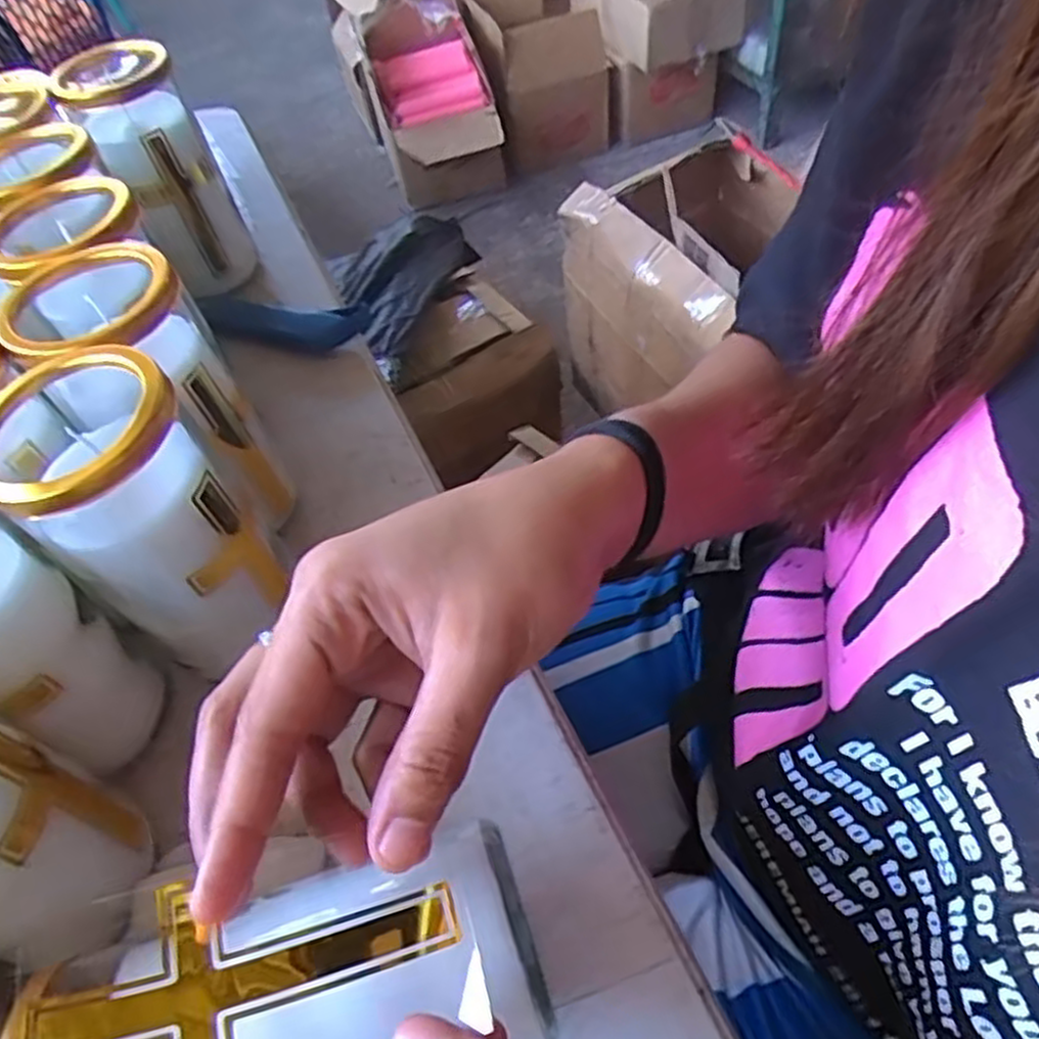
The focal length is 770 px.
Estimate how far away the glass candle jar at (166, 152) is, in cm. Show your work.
Endpoints: (92, 48), (247, 283)
Physical size ≈ 18.0 cm
Size in the image = √((247 - 92)² + (283 - 48)²) = 282 px
Distance = focal length × physical size / size in the image = 770 × 18.0 / 282 = 49.1 cm
